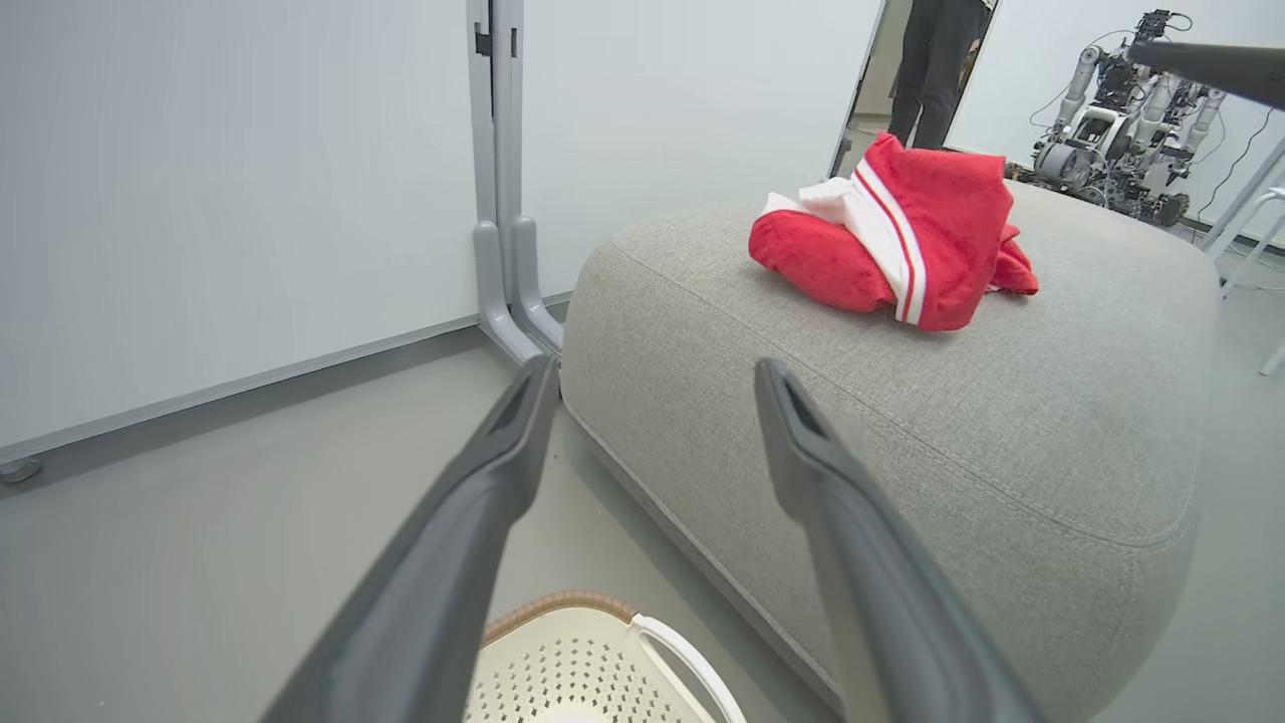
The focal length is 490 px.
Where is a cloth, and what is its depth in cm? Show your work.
Location: (921, 204)
Opposite edges: (885, 305), (916, 149)
Apparent size = sqrt((916 - 885)**2 + (305 - 149)**2) = 159 px
Real size ~ 12.2 cm
Depth = focal length * real size / apparent size = 490 * 12.2 / 159 = 37.6 cm
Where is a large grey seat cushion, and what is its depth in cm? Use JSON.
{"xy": [1019, 420], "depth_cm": 31.2}
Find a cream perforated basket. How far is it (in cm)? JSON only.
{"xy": [573, 669], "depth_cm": 40.7}
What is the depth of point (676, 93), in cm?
88.7
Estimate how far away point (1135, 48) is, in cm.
200.0
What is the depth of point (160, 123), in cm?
45.6
